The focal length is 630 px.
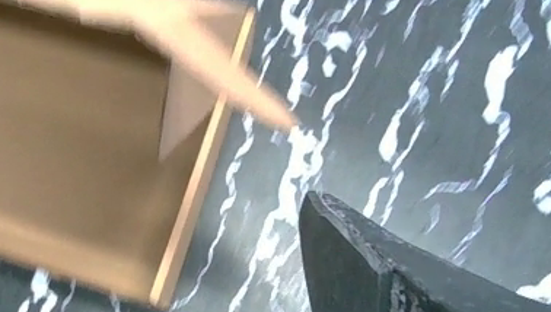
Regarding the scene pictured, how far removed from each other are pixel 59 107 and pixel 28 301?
5.16 inches

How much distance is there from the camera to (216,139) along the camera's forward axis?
38.0 centimetres

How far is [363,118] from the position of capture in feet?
1.417

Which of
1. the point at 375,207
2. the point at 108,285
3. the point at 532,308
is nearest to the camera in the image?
the point at 532,308

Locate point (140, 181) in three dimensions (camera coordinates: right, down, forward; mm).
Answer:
(-89, 17, 409)

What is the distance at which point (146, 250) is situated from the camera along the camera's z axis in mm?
397

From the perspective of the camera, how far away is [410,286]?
0.302 ft

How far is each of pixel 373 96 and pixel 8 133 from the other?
0.819ft

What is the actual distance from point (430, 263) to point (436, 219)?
1.056 feet

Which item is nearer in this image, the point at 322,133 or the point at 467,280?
the point at 467,280

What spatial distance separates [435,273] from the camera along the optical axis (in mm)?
99

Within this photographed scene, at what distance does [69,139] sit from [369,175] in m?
0.200

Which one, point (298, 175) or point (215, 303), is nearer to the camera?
point (215, 303)

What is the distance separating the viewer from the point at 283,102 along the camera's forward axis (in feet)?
1.414

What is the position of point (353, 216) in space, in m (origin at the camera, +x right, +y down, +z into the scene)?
(0.015, 0.012, 0.129)

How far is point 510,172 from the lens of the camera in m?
0.427

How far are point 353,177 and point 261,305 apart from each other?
10.1cm

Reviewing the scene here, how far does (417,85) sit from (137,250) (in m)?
0.215

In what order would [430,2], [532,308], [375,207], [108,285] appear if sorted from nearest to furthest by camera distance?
[532,308], [108,285], [375,207], [430,2]

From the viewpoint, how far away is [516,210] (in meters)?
0.421

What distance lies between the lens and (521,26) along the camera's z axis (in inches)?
18.03

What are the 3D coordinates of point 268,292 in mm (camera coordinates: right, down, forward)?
(-5, 83, 395)

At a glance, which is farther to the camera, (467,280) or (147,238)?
(147,238)
